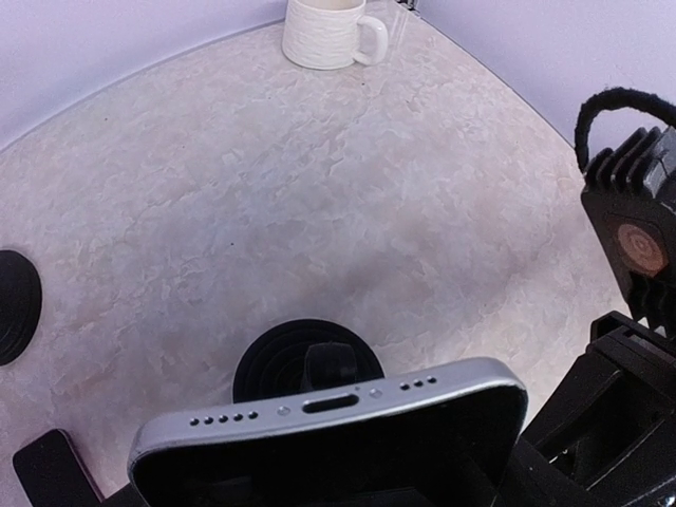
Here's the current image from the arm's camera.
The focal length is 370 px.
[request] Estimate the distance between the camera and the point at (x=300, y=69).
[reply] 41.7 centimetres
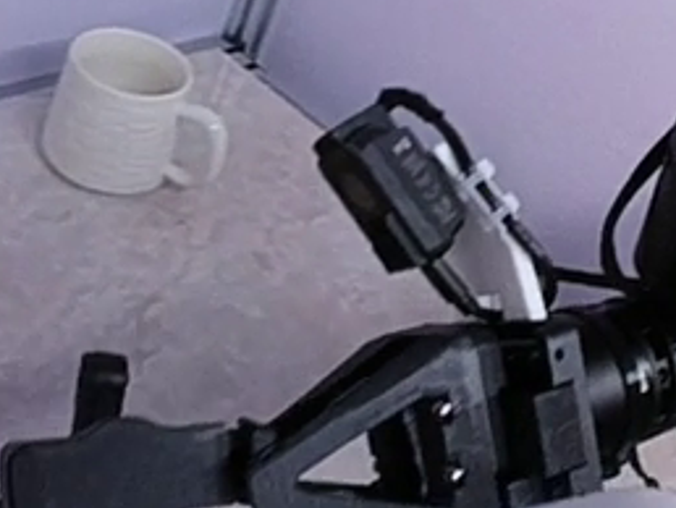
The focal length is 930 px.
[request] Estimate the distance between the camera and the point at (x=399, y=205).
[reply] 29.8 centimetres
